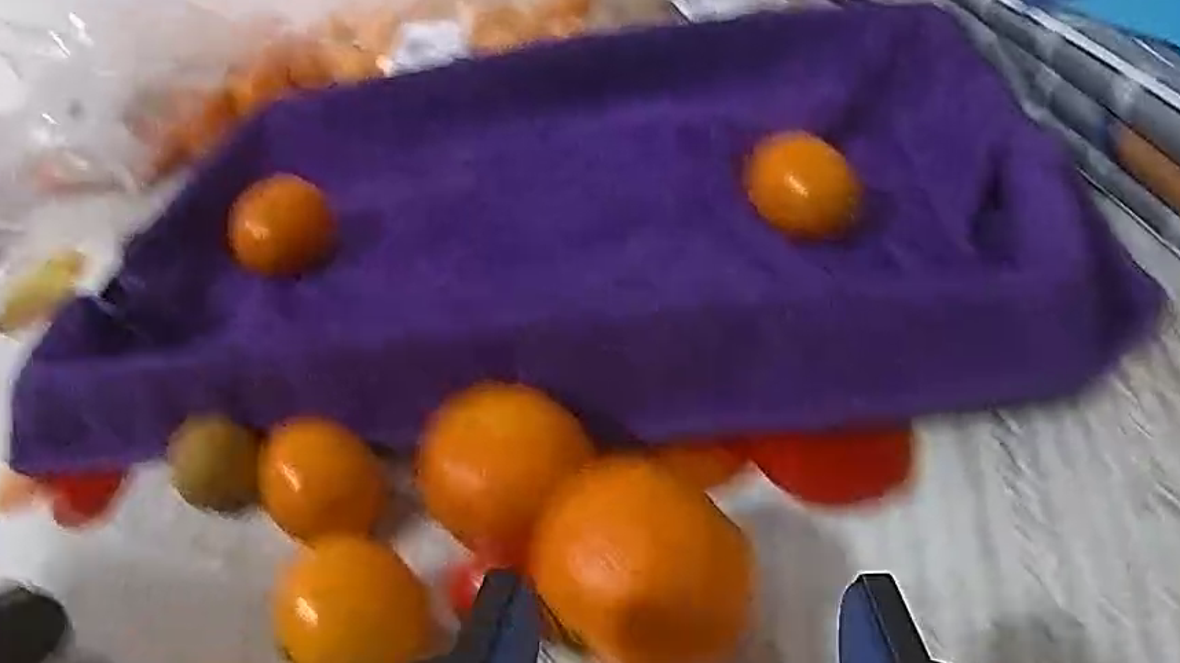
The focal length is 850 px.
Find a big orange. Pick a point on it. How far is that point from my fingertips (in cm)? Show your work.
Where the fingertips would meet: pixel (691, 611), depth ≈ 12.9 cm
Big orange: pixel (642, 568), depth ≈ 14.8 cm
Ahead = object depth − fingertip depth = 14.8 − 12.9 = 1.9 cm
Right of the fingertips ≈ -0.8 cm
Down from the fingertips ≈ -0.3 cm
Total distance = √(ahead² + right² + down²) = √(1.9² + (-0.8)² + (-0.3)²) = 2.1 cm
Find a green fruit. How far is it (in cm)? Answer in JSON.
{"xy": [215, 457], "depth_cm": 21.3}
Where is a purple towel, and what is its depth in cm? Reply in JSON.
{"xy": [543, 213], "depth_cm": 30.2}
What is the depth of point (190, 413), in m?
0.226
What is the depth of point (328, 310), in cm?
28.2
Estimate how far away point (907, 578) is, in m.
0.174
